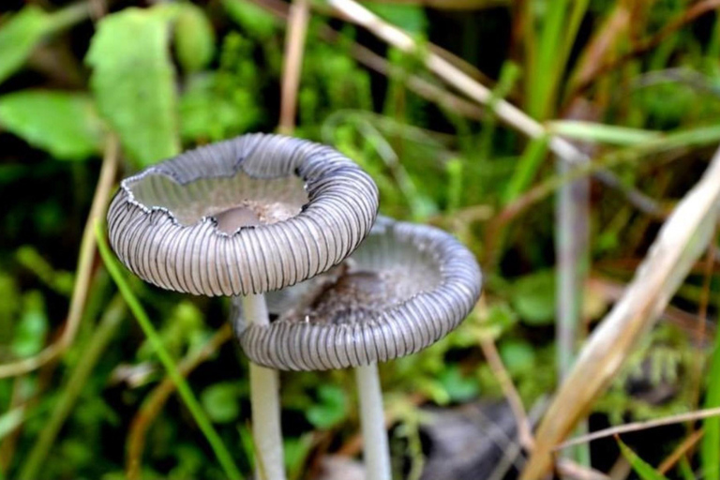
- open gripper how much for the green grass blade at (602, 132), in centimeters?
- 0.3 cm
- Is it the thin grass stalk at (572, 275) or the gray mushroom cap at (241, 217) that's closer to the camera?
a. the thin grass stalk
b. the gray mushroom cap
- b
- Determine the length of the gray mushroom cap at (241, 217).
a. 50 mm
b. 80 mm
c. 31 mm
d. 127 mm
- c
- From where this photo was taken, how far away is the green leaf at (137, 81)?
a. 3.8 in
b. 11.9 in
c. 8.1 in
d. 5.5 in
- c
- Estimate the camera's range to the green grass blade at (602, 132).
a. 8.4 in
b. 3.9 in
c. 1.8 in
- a
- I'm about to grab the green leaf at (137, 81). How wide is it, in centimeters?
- 1.3 cm
